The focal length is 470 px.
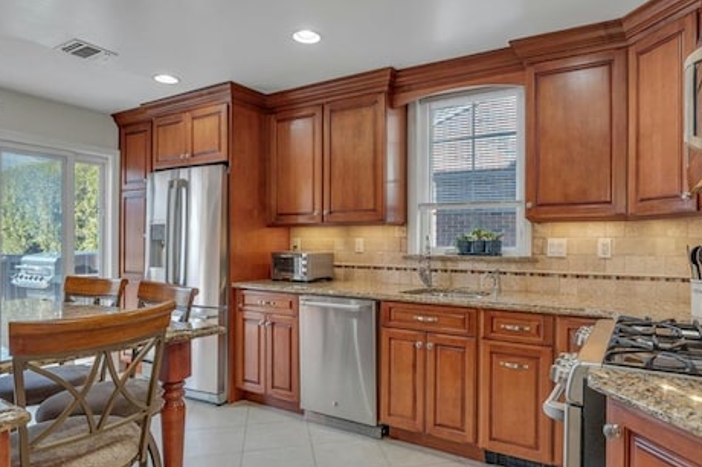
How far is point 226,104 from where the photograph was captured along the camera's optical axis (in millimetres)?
3770

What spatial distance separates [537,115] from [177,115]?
2.90 metres

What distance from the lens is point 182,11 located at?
258 centimetres

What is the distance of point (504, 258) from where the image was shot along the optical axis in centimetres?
306

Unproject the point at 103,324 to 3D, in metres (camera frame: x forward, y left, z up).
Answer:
(1.31, 0.65, -0.24)

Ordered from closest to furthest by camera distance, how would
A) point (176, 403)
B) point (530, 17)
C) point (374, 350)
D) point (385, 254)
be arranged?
point (176, 403) → point (530, 17) → point (374, 350) → point (385, 254)

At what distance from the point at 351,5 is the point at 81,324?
193cm

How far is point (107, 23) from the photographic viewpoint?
275 cm

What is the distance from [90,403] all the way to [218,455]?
3.75ft

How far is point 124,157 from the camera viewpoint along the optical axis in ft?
15.4

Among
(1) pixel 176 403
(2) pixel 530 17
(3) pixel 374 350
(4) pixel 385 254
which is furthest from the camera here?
(4) pixel 385 254

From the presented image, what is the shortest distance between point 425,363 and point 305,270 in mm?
1258

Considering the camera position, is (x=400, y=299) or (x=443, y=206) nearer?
(x=400, y=299)

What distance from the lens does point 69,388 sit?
1.33m

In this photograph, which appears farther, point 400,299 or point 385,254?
point 385,254

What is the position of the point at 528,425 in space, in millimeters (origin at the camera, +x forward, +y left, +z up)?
(2369, -933, -1004)

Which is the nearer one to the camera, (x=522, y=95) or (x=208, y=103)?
(x=522, y=95)

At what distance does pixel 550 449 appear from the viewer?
229cm

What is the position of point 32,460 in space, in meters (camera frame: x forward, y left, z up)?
(1.35, 0.85, -0.62)

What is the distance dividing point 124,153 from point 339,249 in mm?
2343

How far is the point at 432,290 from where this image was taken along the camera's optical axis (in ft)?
10.5

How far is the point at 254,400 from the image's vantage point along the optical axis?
3.73 meters

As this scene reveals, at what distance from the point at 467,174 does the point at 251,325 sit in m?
1.97
